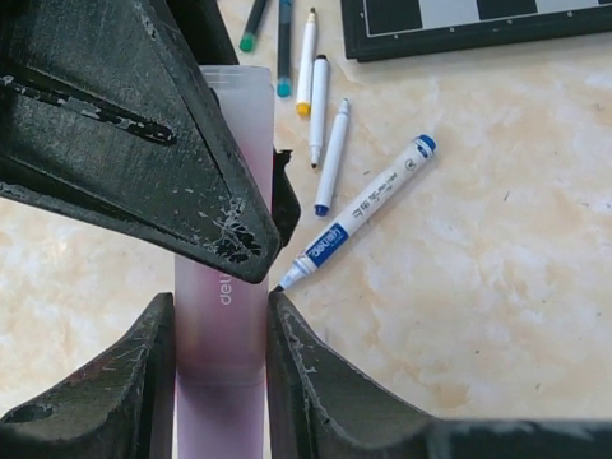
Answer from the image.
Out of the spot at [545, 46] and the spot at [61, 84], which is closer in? spot at [61, 84]
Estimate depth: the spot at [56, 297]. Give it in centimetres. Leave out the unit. 35.9
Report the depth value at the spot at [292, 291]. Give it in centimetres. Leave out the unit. 34.7
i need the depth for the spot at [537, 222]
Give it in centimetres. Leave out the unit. 34.9
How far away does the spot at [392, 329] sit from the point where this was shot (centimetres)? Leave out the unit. 33.6
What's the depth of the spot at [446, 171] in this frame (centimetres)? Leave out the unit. 36.4
